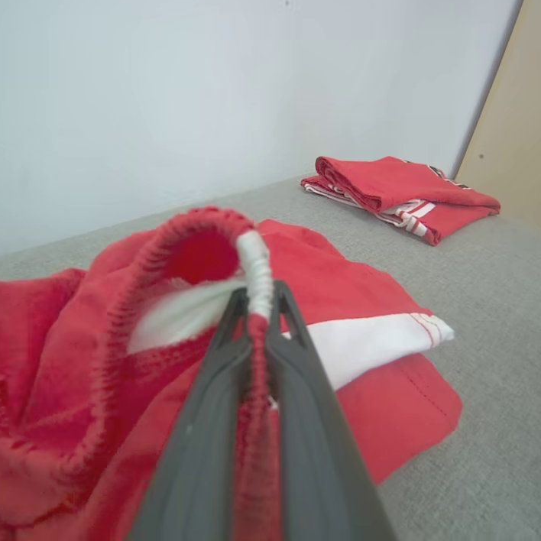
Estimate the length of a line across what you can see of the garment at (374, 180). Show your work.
True span ~ 18.2 cm
Endpoints: (320, 157), (470, 222)
Apparent span = sqrt((470 - 320)**2 + (222 - 157)**2) = 163 px
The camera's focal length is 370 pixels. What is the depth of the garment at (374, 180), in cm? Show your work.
Distance from the camera = focal length * true span / apparent span = 370 * 18.2 / 163 = 41.3 cm
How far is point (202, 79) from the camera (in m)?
0.513
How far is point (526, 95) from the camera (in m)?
1.022
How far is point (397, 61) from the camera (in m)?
0.760
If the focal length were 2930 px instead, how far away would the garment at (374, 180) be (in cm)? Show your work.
Distance from the camera = focal length * true span / apparent span = 2930 * 18.2 / 163 = 327.2 cm
